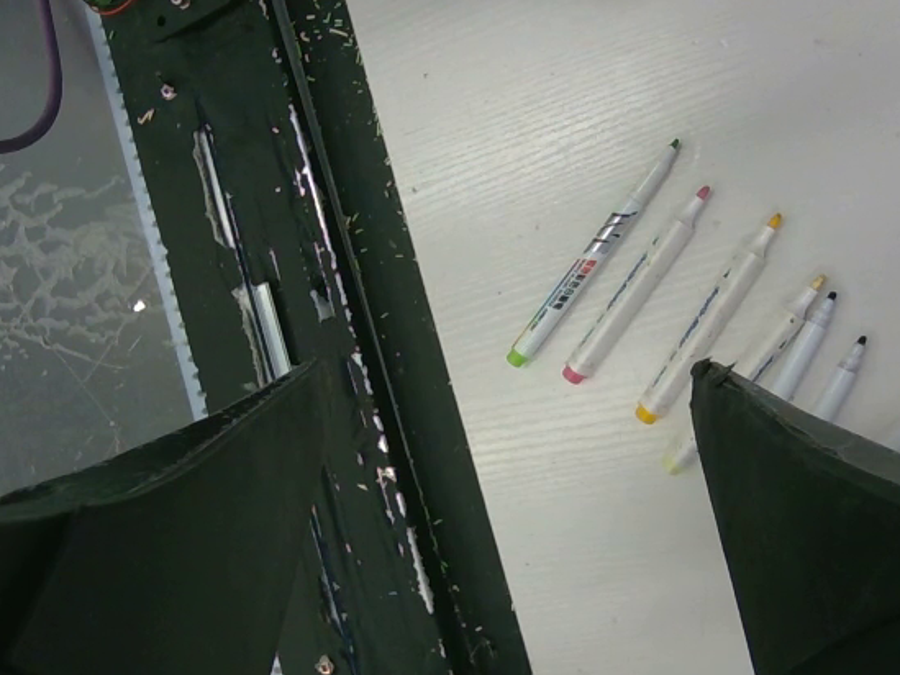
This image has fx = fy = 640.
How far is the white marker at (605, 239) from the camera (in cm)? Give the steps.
Real size ≈ 13.1 cm
Edge pixels: (512, 364), (678, 142)
Size in pixels = √((678 − 512)² + (364 − 142)²) = 277 px
Distance from the camera = focal length × real size ÷ size in pixels = 640 × 13.1 ÷ 277 = 30.3 cm
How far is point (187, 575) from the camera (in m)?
0.084
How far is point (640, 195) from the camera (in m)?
0.296
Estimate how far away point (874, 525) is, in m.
0.073
